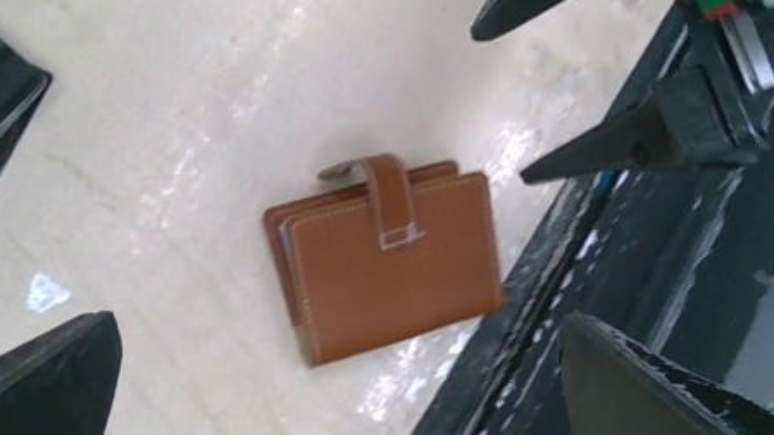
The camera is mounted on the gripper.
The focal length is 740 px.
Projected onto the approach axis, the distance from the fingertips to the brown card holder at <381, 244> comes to fourteen centimetres.
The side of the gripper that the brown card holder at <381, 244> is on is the right.
